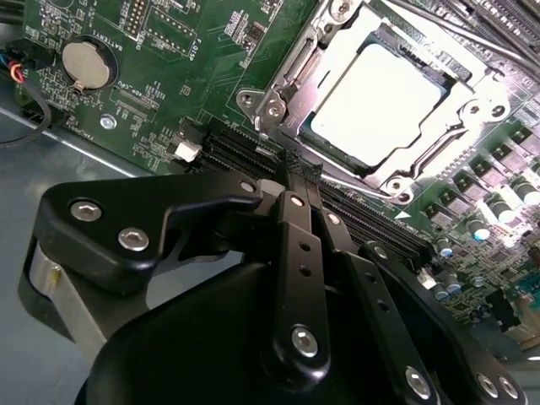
Compare the depth of the thin metal locking lever at (364, 190) and the point at (335, 379). Which is farther?
=> The thin metal locking lever at (364, 190), by depth.
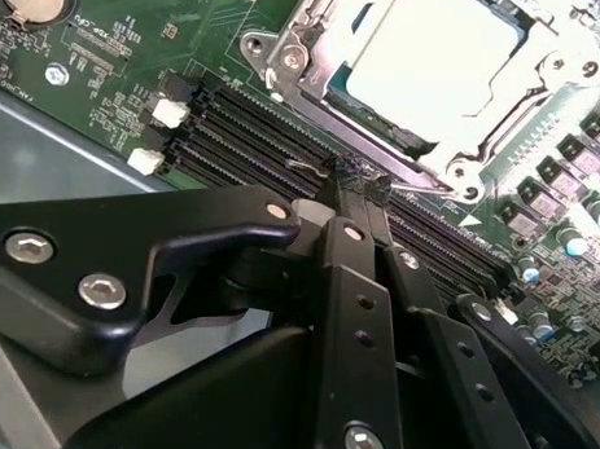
Compare the depth of the silver-framed cpu cover at (318, 29) and the point at (86, 163). Which is farther?
=> The point at (86, 163), by depth.
